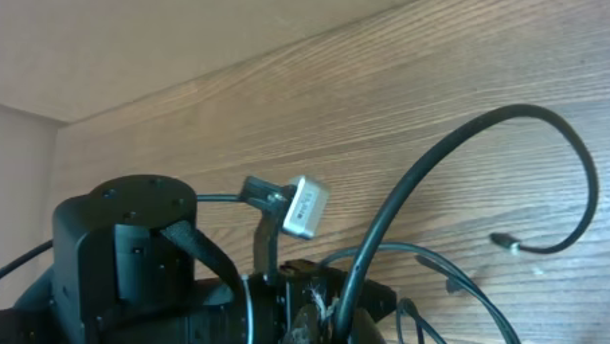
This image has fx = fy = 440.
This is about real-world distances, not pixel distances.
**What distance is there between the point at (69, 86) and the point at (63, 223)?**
Roughly 0.684 meters

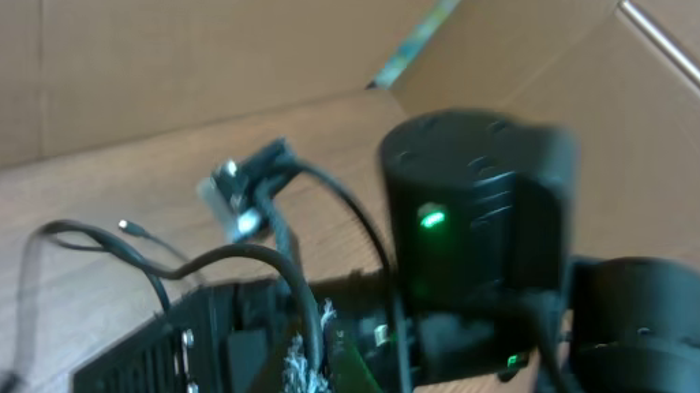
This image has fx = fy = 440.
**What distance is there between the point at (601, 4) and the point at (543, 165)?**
Roughly 0.751 meters

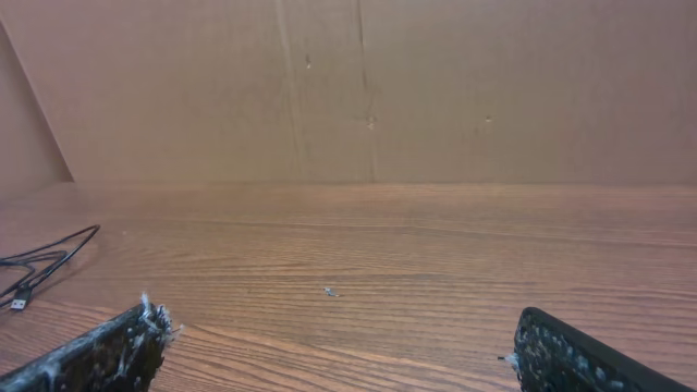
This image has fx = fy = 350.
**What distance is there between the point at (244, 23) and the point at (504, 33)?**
Roughly 0.424 meters

